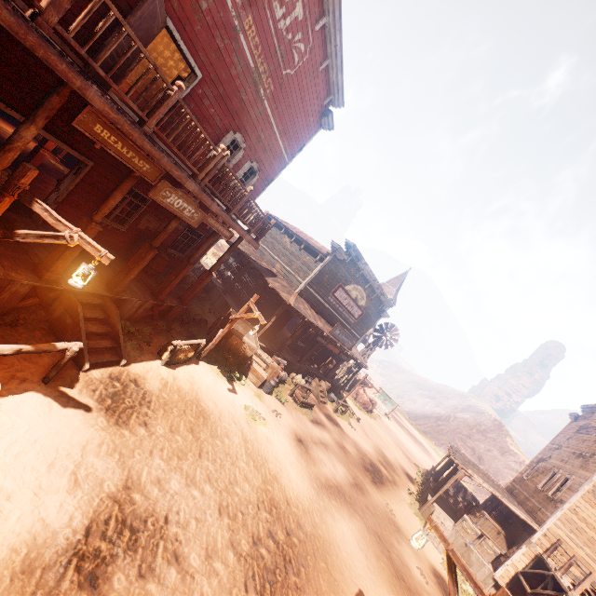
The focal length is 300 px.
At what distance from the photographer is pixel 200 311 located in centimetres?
1602

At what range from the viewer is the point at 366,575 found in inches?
341

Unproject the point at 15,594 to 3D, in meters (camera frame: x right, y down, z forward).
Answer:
(-3.23, 3.39, 3.41)

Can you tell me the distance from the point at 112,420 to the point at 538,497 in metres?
23.2

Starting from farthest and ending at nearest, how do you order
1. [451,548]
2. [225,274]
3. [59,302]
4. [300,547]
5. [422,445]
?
1. [422,445]
2. [225,274]
3. [300,547]
4. [59,302]
5. [451,548]

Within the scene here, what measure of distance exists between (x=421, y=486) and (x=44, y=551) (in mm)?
25031

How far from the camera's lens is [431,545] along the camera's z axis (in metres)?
14.5

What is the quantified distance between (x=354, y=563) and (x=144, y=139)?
12.0 metres

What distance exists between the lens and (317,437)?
47.3 ft

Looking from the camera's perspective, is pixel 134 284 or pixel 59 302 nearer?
pixel 59 302

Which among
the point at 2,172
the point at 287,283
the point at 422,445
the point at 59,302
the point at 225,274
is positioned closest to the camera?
the point at 59,302

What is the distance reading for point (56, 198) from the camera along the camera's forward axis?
8.30 m

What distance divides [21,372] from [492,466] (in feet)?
212

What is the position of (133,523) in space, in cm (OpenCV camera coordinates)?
(-275, 378, 499)

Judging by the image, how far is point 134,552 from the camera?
466cm

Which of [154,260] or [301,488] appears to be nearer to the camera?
[301,488]

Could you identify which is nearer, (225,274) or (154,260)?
(154,260)

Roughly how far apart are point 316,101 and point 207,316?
1202 centimetres

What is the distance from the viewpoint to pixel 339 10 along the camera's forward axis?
10609mm

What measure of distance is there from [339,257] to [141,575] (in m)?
16.3

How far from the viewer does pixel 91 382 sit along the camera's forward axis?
6.71m

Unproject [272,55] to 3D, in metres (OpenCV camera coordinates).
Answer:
(-0.88, -8.36, 10.27)

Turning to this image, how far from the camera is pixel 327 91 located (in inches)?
547
